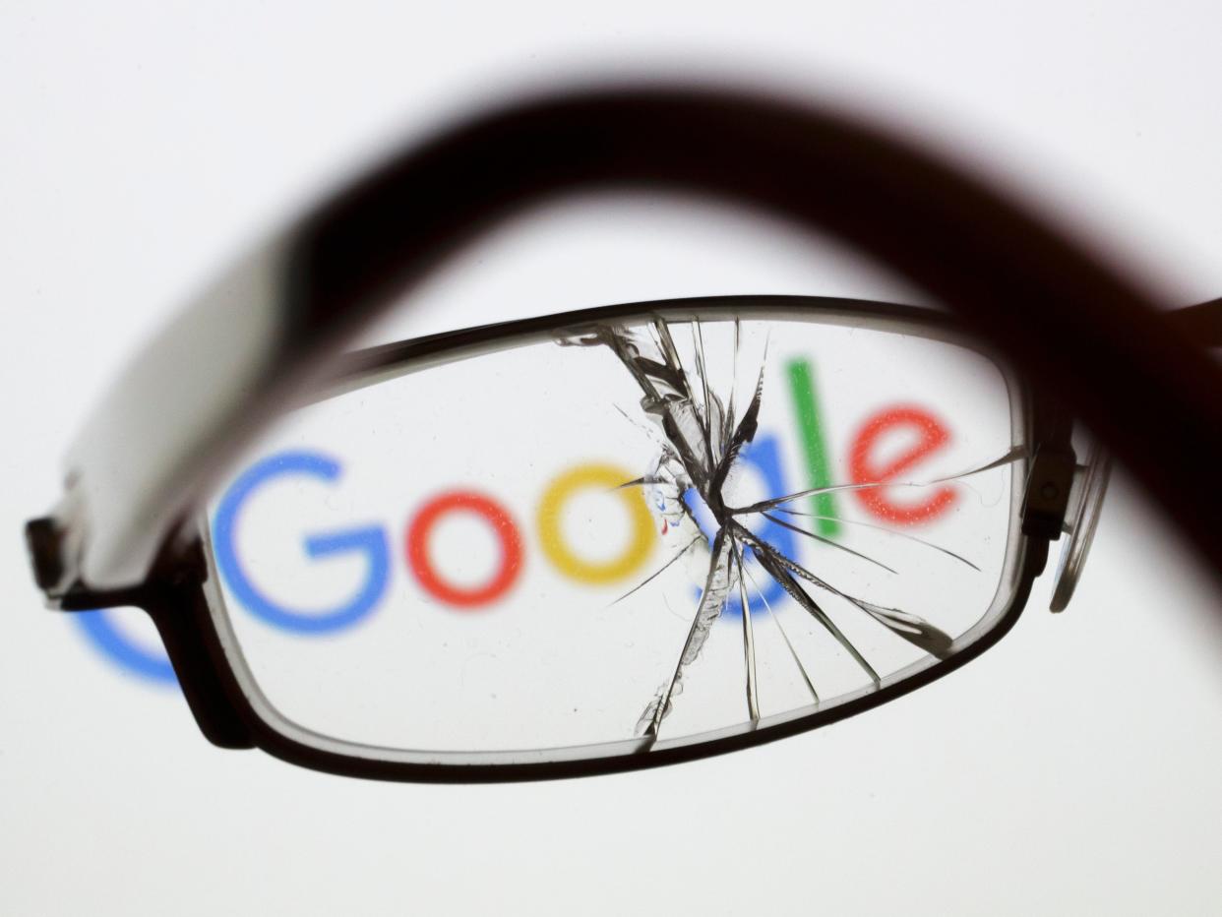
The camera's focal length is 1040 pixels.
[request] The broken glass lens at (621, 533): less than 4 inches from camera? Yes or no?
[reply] yes
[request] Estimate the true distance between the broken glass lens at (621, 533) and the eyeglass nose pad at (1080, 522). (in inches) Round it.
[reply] roughly 1 inch
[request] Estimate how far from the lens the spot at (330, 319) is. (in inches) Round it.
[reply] roughly 2 inches
